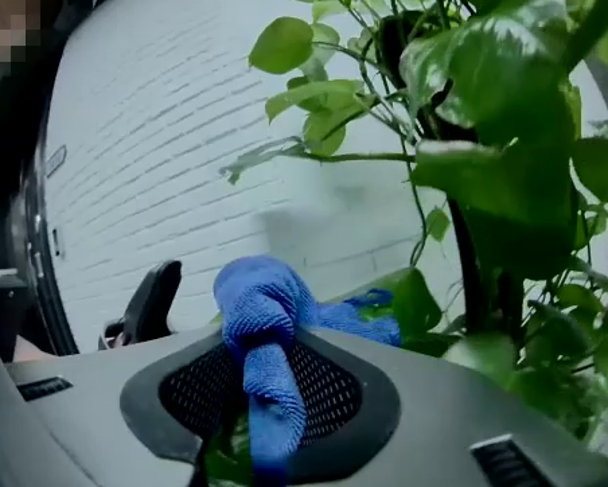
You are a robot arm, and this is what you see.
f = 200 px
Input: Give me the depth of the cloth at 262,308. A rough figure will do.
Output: The camera sees the cloth at 262,308 at a depth of 9 centimeters.
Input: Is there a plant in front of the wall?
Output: Yes, a leafy green plant is in front of the wall.
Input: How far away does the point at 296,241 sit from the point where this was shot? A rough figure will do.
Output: The camera is separated from the point at 296,241 by 58 centimeters.
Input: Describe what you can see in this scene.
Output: A grey surface, possibly the back of a chair, fills the bottom of the view, with a dark mesh panel and a blue cloth on it. A leafy green plant stands on the right, and a white brick wall is behind. A dark, curved object sticks up on the left.
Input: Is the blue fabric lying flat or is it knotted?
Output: It is knotted.
